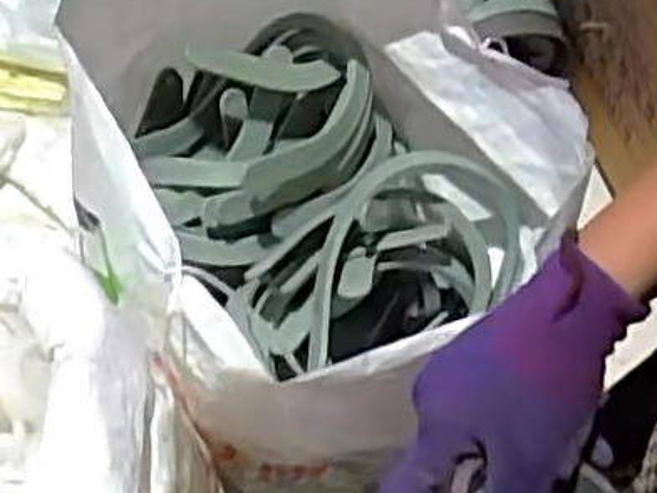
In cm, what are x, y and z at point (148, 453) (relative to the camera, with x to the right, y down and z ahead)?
(-10.8, 12.4, 63.5)

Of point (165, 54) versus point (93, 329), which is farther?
point (165, 54)

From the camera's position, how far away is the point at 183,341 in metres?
0.698

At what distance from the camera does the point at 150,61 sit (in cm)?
89.1

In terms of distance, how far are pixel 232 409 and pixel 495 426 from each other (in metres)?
0.254

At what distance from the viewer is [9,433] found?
0.673 metres

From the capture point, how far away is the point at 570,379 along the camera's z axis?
486mm

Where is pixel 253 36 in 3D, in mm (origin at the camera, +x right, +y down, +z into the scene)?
(-66, -185, 908)

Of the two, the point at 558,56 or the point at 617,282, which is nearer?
the point at 617,282

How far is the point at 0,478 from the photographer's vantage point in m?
0.639

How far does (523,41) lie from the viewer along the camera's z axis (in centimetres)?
100.7

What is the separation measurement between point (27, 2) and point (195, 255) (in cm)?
48.5

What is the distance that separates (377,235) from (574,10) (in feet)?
1.207

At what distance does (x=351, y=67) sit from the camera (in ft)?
2.734

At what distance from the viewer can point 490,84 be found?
811 millimetres

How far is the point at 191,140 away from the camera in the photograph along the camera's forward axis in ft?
3.021

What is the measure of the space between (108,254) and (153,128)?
0.454ft

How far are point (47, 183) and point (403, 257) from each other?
0.429 m

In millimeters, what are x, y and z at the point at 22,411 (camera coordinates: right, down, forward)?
(-191, 103, 656)

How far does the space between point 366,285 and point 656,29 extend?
333 mm

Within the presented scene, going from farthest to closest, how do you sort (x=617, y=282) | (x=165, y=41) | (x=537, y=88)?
(x=165, y=41), (x=537, y=88), (x=617, y=282)

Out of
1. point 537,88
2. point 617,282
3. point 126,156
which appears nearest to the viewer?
point 617,282

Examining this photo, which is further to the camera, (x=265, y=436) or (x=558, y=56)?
(x=558, y=56)
